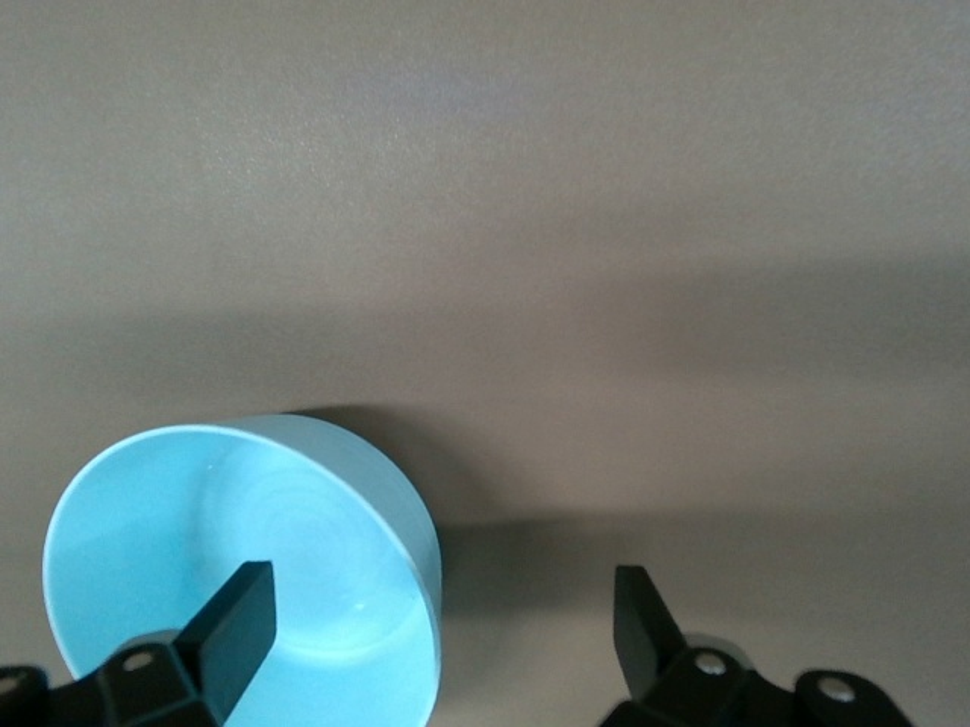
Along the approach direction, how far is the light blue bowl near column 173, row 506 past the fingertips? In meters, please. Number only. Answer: 0.038
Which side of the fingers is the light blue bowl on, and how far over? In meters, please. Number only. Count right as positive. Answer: -0.097
